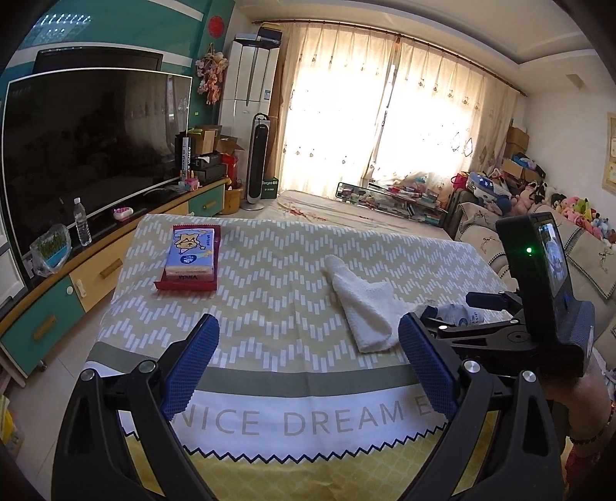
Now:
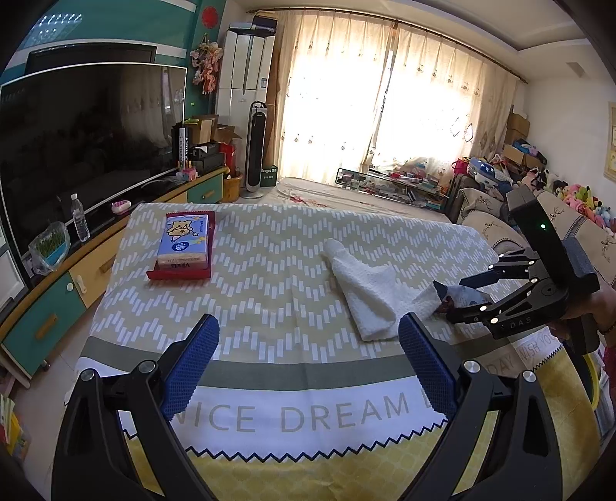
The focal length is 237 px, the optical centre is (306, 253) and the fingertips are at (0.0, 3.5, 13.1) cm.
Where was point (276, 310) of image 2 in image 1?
[279, 323]
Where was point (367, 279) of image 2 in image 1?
[366, 295]
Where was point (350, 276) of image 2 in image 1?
[349, 292]
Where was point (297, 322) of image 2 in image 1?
[299, 334]
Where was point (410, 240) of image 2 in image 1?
[408, 257]
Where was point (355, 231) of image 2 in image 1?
[355, 247]
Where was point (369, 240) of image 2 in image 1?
[368, 257]
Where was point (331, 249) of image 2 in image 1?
[332, 265]
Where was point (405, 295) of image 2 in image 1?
[402, 309]
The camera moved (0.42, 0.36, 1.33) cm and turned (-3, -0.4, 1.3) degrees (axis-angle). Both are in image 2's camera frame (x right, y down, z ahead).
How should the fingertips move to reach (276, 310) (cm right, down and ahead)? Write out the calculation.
In image 1: (279, 323)
Lens distortion: small
With the camera's turn undone = (279, 323) rotated by (3, 0.4, -1.3) degrees = (282, 310)
Parallax in x = 282 - 276 = 6 px, too small to triangulate
Estimated depth ≈ 20.6 cm
Right of the camera ≈ -2.7 cm
Down from the camera ≈ 5.1 cm
Offset = (right, down, depth) - fingertips = (-2.7, 5.1, 20.6) - (0.0, 3.5, 13.1) = (-2.7, 1.6, 7.5) cm
Would closing now pinch that exact spot? no
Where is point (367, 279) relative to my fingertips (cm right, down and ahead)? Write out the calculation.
In image 1: (366, 295)
Lens distortion: small
With the camera's turn undone = (366, 295) rotated by (3, 0.4, -1.3) degrees = (368, 281)
Parallax in y = 281 - 279 = 2 px, too small to triangulate
Estimated depth ≈ 22.7 cm
Right of the camera ≈ 6.1 cm
Down from the camera ≈ 2.6 cm
Offset = (right, down, depth) - fingertips = (6.1, 2.6, 22.7) - (0.0, 3.5, 13.1) = (6.1, -0.9, 9.6) cm
Would closing now pinch that exact spot? no
